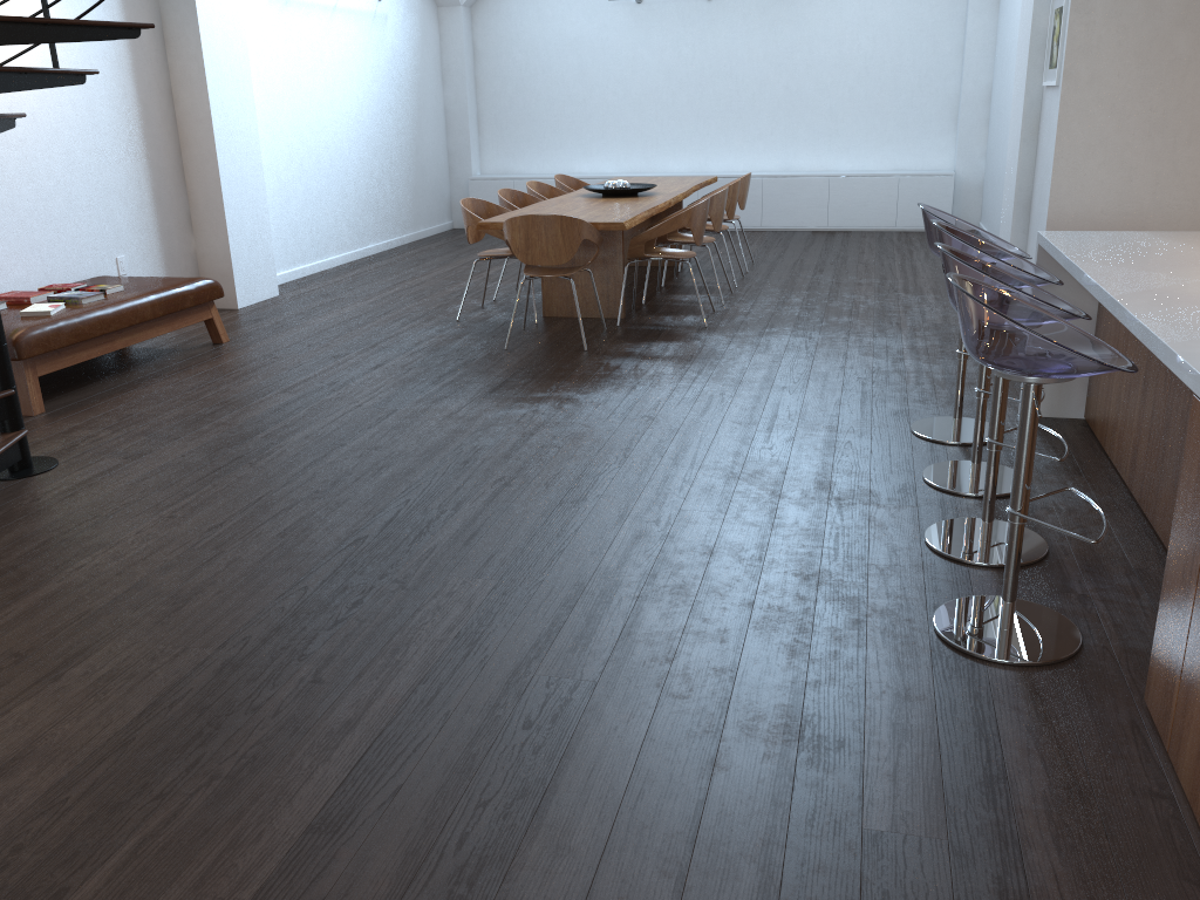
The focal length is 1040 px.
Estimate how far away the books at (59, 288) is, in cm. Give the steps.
Opposite edges: (38, 289), (84, 286)
Real span ≈ 27.9 cm
Apparent span = √((84 - 38)² + (289 - 286)²) = 46 px
Depth = focal length × real span / apparent span = 1040 × 27.9 / 46 = 630.8 cm
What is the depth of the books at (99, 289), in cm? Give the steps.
Opposite edges: (72, 289), (124, 287)
Real span ≈ 31.0 cm
Apparent span = √((124 - 72)² + (289 - 287)²) = 52 px
Depth = focal length × real span / apparent span = 1040 × 31.0 / 52 = 620.0 cm
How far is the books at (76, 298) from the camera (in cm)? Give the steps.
Opposite edges: (47, 299), (104, 296)
Real span ≈ 33.5 cm
Apparent span = √((104 - 47)² + (299 - 296)²) = 57 px
Depth = focal length × real span / apparent span = 1040 × 33.5 / 57 = 611.2 cm
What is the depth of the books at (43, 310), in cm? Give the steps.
Opposite edges: (20, 311), (65, 308)
Real span ≈ 24.7 cm
Apparent span = √((65 - 20)² + (311 - 308)²) = 45 px
Depth = focal length × real span / apparent span = 1040 × 24.7 / 45 = 570.8 cm
